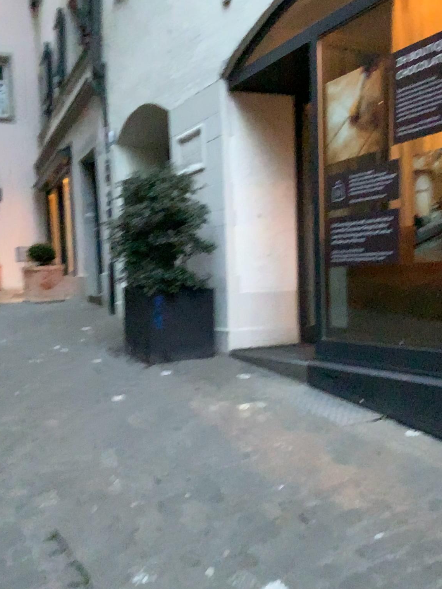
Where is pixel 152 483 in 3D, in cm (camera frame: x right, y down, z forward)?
(-31, 85, 276)

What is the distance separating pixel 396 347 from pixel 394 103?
140cm

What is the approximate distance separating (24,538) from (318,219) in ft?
9.37

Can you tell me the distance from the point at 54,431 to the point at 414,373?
2070 mm

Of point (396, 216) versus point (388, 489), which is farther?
point (396, 216)

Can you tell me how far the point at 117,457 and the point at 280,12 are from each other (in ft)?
10.9

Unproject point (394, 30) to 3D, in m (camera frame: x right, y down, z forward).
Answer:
(1.00, -1.52, 3.56)

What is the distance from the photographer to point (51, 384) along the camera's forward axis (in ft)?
13.9

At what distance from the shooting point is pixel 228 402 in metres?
3.87

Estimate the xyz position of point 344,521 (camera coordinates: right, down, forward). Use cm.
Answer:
(49, 89, 239)

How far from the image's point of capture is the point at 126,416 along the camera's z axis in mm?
3643

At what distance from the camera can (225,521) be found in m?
2.41

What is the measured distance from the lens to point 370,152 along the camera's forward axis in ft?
12.6

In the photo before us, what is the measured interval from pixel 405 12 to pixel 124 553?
3152mm

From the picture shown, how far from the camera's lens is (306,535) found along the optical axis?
2291 millimetres

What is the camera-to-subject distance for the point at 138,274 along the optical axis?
5017mm

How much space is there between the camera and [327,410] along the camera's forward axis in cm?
367

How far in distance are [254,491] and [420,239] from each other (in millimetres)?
1784

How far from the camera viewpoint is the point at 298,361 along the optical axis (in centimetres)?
466
